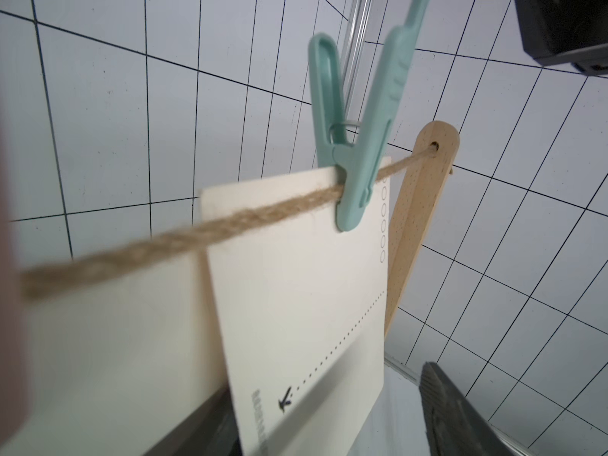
Tell me how far into the scene the wooden post located at 417,221 sits, measured from the camera.
Options: 0.124 m | 0.184 m
Answer: 0.184 m
is point 459,73 nearer to camera compared to point 448,272
Options: No | Yes
Answer: Yes
Camera-to-point 241,137 range?
Options: 0.417 m | 0.837 m | 1.679 m | 3.367 m
Answer: 0.417 m
whats closer to the camera point 176,180 or point 106,138
Options: point 106,138 | point 176,180
Answer: point 106,138
Need depth of point 302,120 from the camera.
Options: 0.169 m | 0.244 m | 0.352 m | 0.508 m
Answer: 0.508 m
Depth reading at point 531,154?
Options: 0.175 m | 0.084 m | 0.040 m | 0.367 m
Answer: 0.367 m
